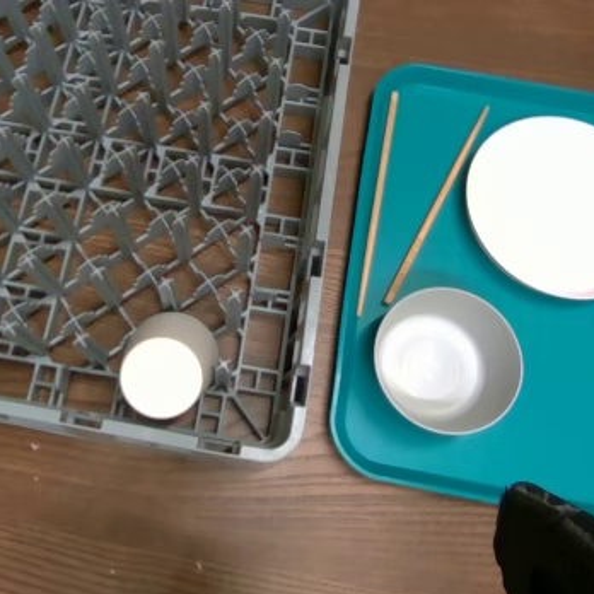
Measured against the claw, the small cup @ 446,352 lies right.
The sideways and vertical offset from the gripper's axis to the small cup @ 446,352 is 0.187 meters right and 0.176 meters down.
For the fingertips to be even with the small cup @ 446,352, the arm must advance 0.350 meters.
